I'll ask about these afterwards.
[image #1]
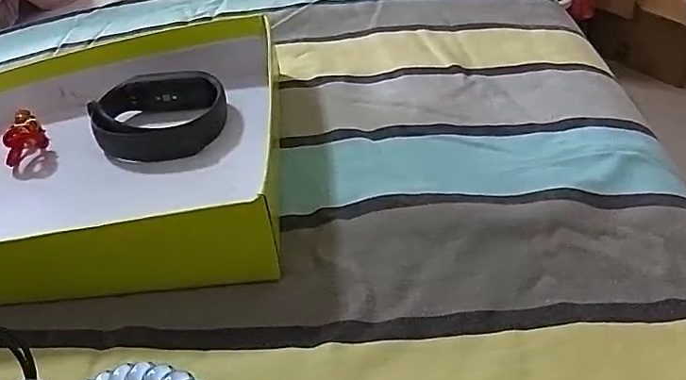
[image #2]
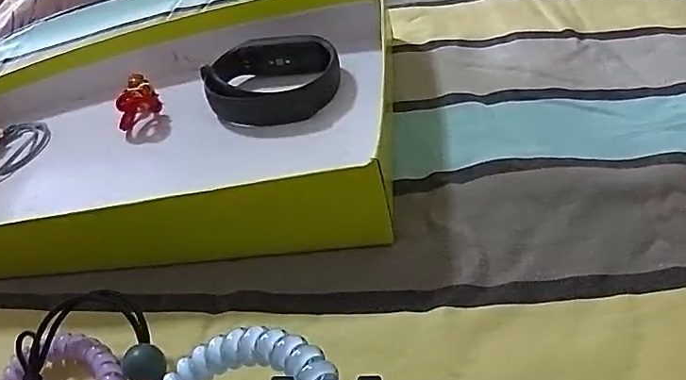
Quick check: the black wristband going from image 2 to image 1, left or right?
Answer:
Left.
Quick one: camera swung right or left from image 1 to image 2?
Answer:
Left.
